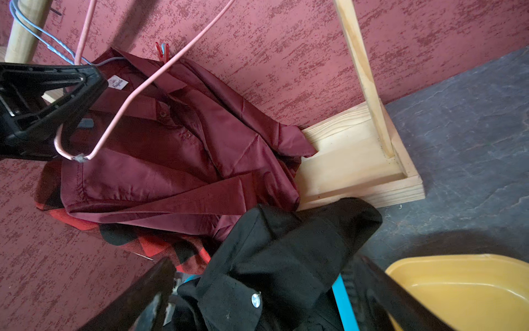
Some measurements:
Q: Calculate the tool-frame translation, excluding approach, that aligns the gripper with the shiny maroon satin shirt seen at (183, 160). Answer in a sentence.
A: To line the gripper up with the shiny maroon satin shirt seen at (183, 160) in its own frame, it should move 6.4 inches to the left and 3.2 inches down.
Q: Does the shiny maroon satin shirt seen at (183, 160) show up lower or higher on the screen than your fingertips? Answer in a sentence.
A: The shiny maroon satin shirt seen at (183, 160) is higher in the picture.
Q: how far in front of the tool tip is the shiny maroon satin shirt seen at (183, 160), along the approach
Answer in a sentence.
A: The along-axis distance from the fingertips to the shiny maroon satin shirt seen at (183, 160) works out to 11.1 inches.
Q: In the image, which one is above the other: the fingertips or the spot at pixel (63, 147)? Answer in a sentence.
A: The spot at pixel (63, 147) appears above the fingertips in the image.
